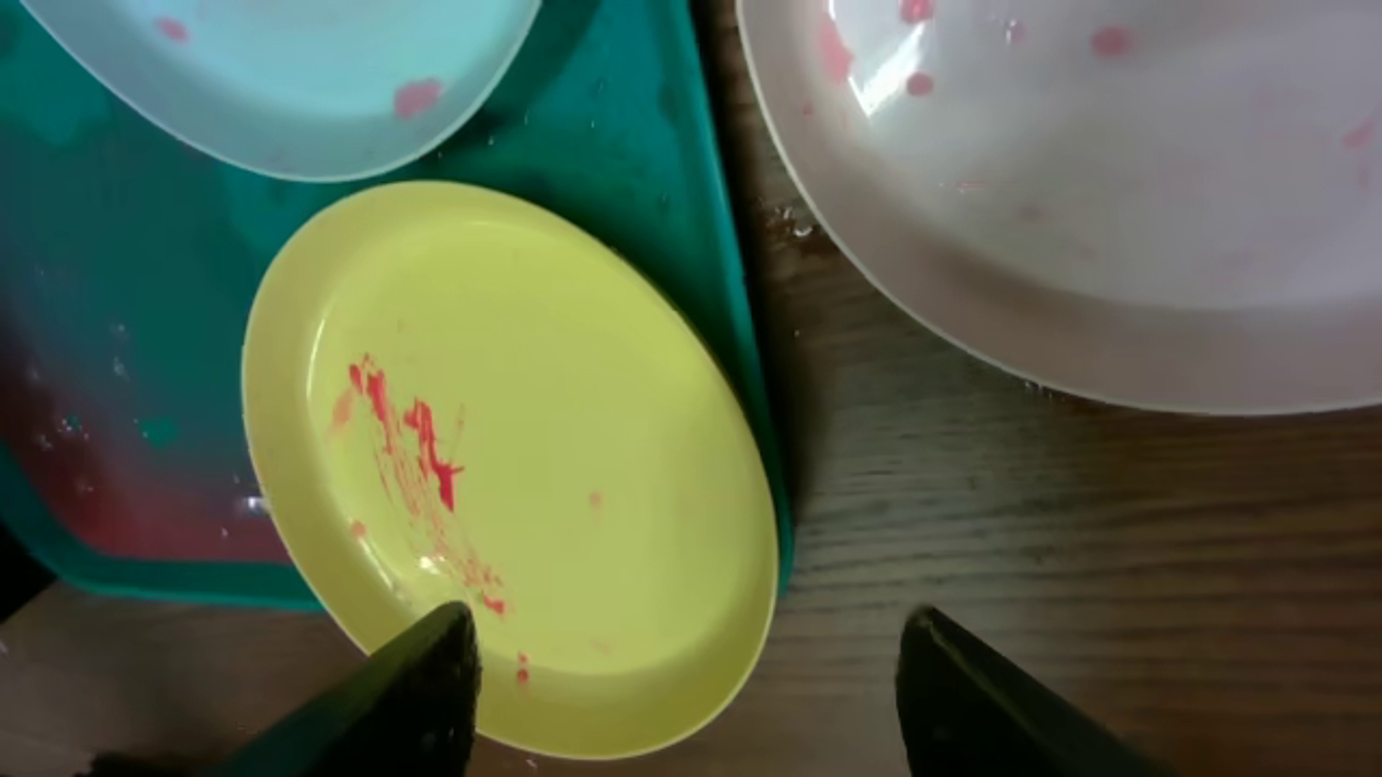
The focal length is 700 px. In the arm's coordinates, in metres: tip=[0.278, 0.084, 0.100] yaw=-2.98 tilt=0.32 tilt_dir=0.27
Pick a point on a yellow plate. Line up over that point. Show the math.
Yellow plate: pixel (543, 454)
Where the gripper would land: (813, 343)
Error right in the picture ≈ -0.079 m
Error up in the picture ≈ -0.044 m
Picture right, in the arm's axes = (cos(yaw), sin(yaw)) = (cos(-2.98), sin(-2.98)) = (-0.987, -0.161)
Picture up, in the arm's axes = (-sin(yaw), cos(yaw)) = (0.161, -0.987)
Move = error right × picture right + error up × picture up = -0.079 × (-0.987, -0.161) + (-0.044) × (0.161, -0.987) = (0.071, 0.056) m
Target = tip + move = (0.278, 0.084) + (0.071, 0.056) = (0.349, 0.140) m
Distance to move = √(0.071² + 0.056²) = 0.090 m
Lined up to begin with (within 0.02 m)? 0.090 ≥ 0.02, so no
